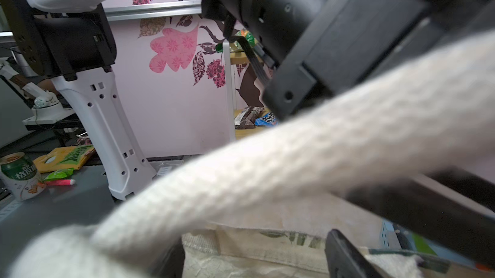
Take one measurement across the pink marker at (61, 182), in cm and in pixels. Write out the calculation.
True span ≈ 9.0 cm
Opposite edges: (44, 183), (75, 182)
Span in the image = √((75 − 44)² + (183 − 182)²) = 31 px
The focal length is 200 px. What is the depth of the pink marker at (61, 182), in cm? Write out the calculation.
Distance = focal length × true span ÷ span in the image = 200 × 9.0 ÷ 31 = 58.1 cm
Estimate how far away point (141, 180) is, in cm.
33.9
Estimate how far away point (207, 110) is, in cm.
66.0
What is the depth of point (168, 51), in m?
0.588
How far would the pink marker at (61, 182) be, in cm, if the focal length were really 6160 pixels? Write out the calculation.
Distance = focal length × true span ÷ span in the image = 6160 × 9.0 ÷ 31 = 1788.4 cm
